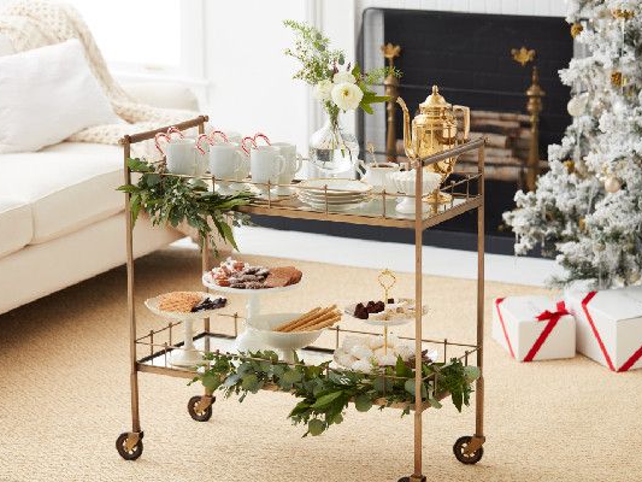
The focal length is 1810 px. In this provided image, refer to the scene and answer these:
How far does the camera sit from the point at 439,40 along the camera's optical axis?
293 inches

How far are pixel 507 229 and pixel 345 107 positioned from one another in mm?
3112

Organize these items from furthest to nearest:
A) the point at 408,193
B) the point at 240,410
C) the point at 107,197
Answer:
the point at 107,197, the point at 240,410, the point at 408,193

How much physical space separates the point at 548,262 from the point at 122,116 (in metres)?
1.77

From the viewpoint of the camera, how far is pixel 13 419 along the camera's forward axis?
4995 millimetres

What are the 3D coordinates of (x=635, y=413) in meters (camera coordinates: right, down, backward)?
(0.87, 0.48, -5.01)

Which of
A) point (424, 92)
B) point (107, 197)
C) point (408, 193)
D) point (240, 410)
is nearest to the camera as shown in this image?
point (408, 193)

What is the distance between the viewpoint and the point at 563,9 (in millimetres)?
7059

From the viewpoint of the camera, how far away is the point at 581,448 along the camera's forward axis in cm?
469

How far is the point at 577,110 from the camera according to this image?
609cm

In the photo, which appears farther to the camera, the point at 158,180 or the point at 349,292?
the point at 349,292

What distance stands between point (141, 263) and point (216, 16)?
1335 millimetres

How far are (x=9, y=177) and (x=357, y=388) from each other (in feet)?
6.97

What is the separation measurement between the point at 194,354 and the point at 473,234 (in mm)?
2852

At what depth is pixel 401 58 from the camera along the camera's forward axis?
7.55 metres

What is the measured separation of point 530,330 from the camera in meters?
5.54

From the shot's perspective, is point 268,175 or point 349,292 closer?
point 268,175

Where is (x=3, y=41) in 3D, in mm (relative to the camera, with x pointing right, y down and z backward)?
(-1211, -759, -6914)

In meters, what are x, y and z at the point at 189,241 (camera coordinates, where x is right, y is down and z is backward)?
(-0.55, 0.00, -7.60)

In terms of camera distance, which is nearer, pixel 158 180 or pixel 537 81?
pixel 158 180

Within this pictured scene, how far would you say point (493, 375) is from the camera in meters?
5.43

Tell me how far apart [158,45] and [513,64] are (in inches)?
72.1

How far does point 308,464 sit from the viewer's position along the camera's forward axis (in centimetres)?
456
